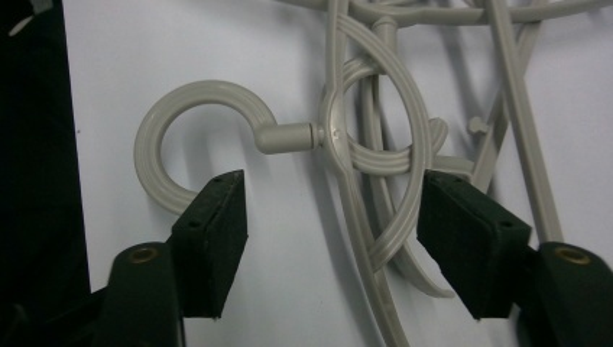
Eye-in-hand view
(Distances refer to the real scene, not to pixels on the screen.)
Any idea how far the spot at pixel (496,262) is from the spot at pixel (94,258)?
I'd say 6.5 inches.
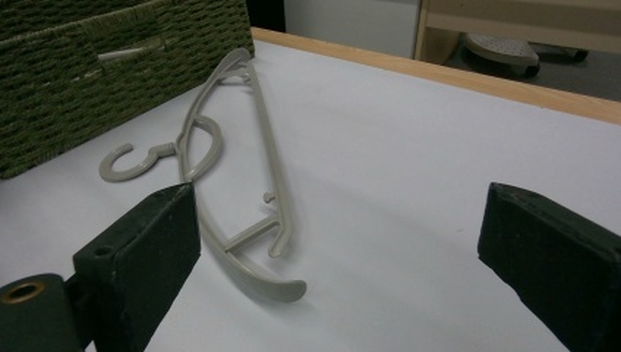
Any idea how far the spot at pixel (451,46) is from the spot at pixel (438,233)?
I'd say 71.5 inches.
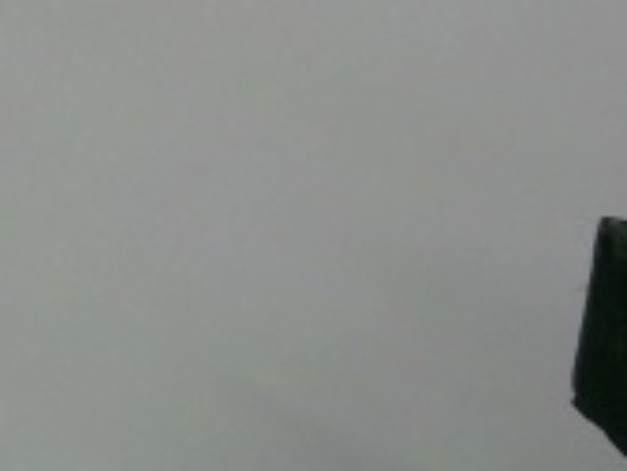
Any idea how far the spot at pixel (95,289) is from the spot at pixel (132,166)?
I'd say 2.3 inches.
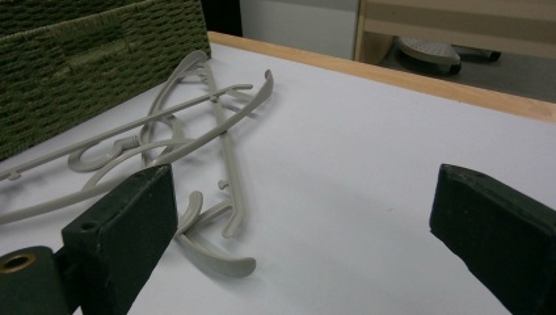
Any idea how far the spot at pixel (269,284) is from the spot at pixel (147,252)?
I'd say 6.1 inches.
